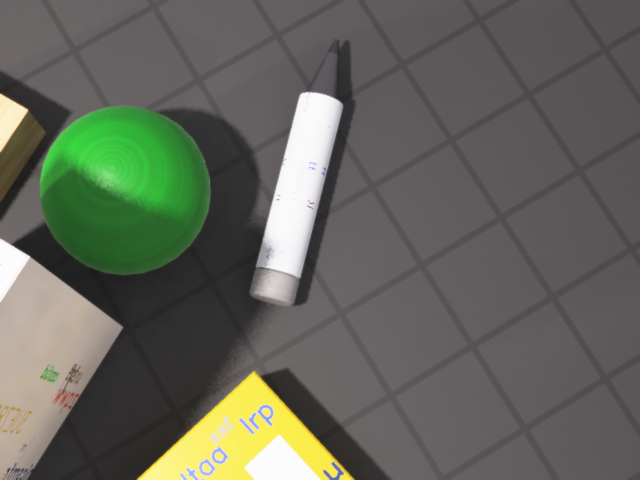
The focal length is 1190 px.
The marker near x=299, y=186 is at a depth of 0.487 metres.
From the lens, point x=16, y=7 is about 0.522 metres away.
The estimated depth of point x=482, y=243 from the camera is 0.501 metres.
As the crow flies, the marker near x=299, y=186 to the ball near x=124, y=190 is 0.080 metres.
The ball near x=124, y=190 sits 0.438 metres from the camera.
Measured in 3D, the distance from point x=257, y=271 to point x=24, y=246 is 0.101 metres.
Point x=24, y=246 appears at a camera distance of 0.501 metres.
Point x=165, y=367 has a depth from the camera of 0.491 metres.
